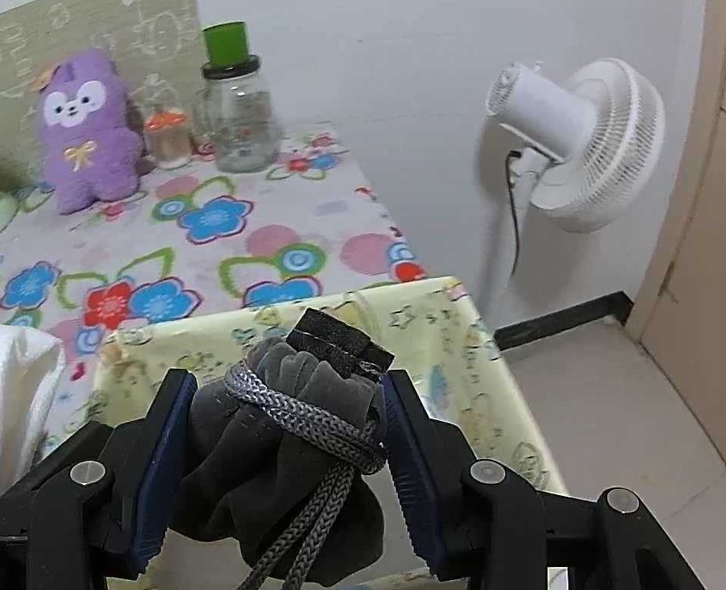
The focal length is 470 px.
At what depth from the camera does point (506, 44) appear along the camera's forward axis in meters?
0.709

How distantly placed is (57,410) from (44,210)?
37.9 cm

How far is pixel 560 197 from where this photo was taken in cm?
67.0

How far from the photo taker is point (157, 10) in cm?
52.5

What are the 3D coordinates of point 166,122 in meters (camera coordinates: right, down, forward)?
(-0.245, -0.219, 0.532)

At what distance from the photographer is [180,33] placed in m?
0.558

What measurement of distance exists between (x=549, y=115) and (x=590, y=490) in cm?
86.5

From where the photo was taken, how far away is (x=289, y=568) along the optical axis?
91mm

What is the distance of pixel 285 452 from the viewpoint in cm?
9.8

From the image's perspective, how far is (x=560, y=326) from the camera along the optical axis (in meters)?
1.308

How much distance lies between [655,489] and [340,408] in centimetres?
123.5

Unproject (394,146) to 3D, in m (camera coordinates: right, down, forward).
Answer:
(0.058, -0.251, 0.777)

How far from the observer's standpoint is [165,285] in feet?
1.361

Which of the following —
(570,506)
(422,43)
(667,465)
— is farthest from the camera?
(667,465)

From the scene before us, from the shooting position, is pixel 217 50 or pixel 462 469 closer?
pixel 462 469

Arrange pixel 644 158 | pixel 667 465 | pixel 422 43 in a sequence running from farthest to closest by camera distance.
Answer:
1. pixel 667 465
2. pixel 422 43
3. pixel 644 158

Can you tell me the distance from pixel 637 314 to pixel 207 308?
130.4 cm

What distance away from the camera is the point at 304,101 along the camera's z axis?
683 mm

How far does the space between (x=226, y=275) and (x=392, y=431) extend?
1.151 feet

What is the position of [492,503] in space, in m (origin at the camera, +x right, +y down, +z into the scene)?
(0.023, 0.035, 0.072)

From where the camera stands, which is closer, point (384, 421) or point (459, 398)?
point (384, 421)

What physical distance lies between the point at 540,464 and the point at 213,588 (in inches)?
6.57

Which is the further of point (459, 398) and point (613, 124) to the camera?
point (613, 124)
